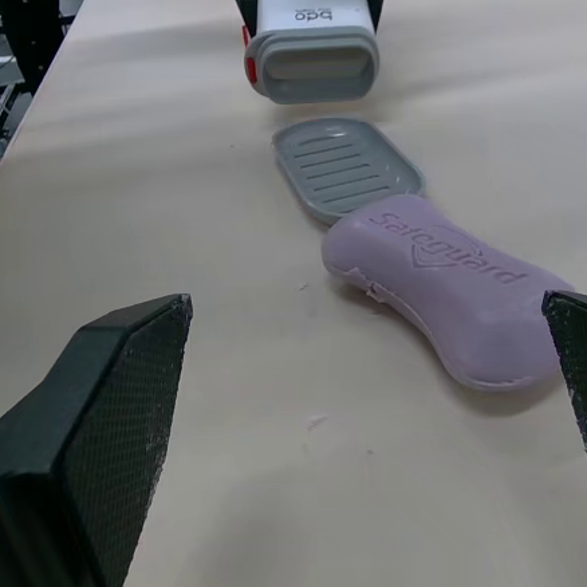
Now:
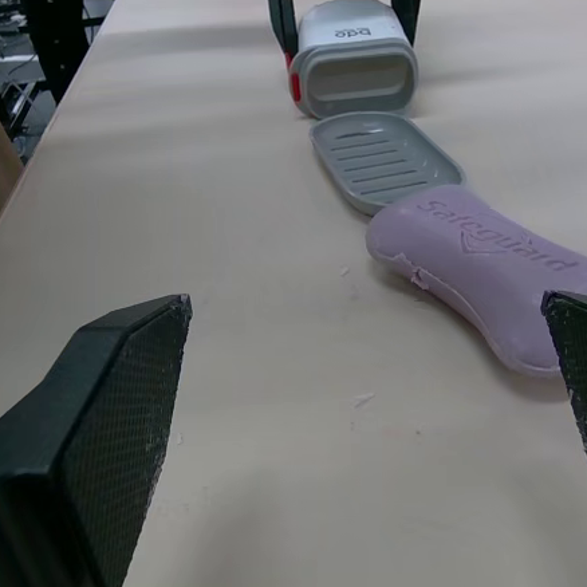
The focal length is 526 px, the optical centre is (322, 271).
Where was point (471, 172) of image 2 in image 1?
[429, 178]
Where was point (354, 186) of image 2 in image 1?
[315, 195]
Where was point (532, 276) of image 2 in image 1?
[481, 290]
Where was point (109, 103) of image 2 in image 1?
[73, 114]
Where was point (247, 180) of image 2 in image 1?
[208, 191]
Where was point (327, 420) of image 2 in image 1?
[278, 445]
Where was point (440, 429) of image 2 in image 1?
[390, 450]
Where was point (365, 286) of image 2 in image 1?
[322, 300]
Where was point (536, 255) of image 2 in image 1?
[487, 267]
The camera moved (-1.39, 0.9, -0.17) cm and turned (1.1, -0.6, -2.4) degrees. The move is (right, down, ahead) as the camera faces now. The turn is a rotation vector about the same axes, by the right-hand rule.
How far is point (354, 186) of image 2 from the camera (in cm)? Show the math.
Same point in image 1: (315, 195)
Lens distortion: small
With the camera's turn undone = (315, 195) rotated by (-1.1, 0.6, 2.4) degrees = (323, 205)
Shift in x = 323 - 354 = -31 px
Pixels from centre = 323 - 322 = 1 px
Depth = (focal length * move right - pixels from centre * move ahead) / shift = (526 * (-1.39) - 1 * (-0.17)) / (-31) = (-731.14 - (-0.17)) / (-31) = -730.97 / (-31) = 23.6 cm
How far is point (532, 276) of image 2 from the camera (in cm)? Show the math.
Same point in image 1: (481, 290)
Lens distortion: small
With the camera's turn undone = (481, 290) rotated by (-1.1, 0.6, 2.4) degrees = (486, 307)
Shift in x = 486 - 532 = -46 px
Pixels from centre = 486 - 322 = 164 px
Depth = (focal length * move right - pixels from centre * move ahead) / shift = (526 * (-1.39) - 164 * (-0.17)) / (-46) = (-731.14 - (-27.88)) / (-46) = -703.26 / (-46) = 15.3 cm
